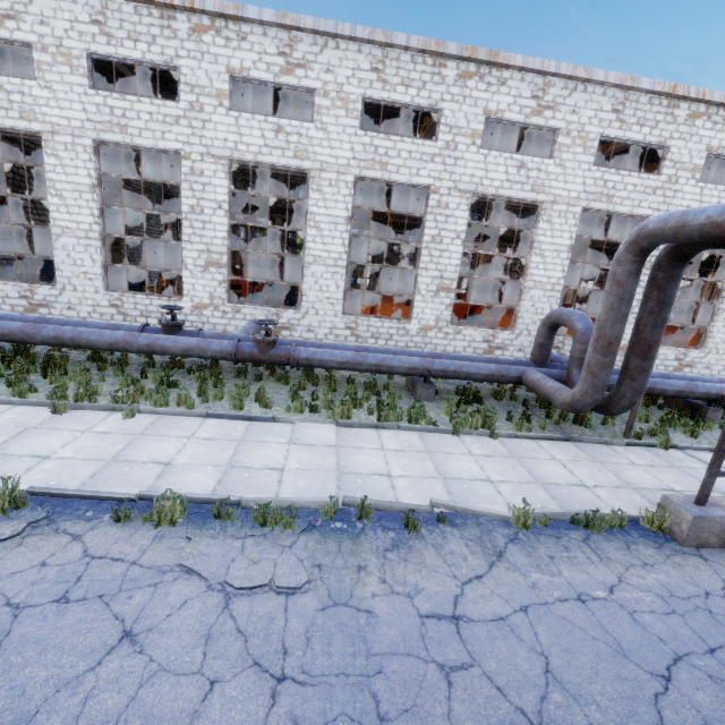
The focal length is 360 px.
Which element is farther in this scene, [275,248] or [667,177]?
[275,248]

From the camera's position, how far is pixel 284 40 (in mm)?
12062

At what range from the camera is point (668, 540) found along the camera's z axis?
5.90m

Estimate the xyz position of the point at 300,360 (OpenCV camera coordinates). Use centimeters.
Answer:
(-177, -5, 1039)

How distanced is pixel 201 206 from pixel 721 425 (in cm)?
1898

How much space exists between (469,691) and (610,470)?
6462mm

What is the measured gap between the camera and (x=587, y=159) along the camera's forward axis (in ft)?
45.2

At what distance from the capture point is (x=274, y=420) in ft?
28.0

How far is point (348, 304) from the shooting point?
17422 millimetres

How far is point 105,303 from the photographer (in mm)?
13773

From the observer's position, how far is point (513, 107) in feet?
43.0

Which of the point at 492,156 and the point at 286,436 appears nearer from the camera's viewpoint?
the point at 286,436

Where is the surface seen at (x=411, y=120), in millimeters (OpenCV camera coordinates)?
(2534, -12437, 18641)

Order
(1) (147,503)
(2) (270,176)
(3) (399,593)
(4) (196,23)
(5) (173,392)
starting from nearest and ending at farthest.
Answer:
1. (3) (399,593)
2. (1) (147,503)
3. (5) (173,392)
4. (4) (196,23)
5. (2) (270,176)

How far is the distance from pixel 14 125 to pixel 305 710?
1798 cm

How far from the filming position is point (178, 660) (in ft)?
11.2

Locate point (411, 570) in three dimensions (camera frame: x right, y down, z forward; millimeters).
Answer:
(644, 2717, 4738)

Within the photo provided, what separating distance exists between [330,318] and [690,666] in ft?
41.9

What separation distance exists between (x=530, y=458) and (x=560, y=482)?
0.93 m

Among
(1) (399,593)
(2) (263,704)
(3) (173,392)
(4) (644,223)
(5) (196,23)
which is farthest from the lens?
(5) (196,23)

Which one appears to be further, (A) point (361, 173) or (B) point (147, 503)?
(A) point (361, 173)

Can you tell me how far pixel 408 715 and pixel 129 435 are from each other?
21.9ft

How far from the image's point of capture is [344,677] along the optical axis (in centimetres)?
342
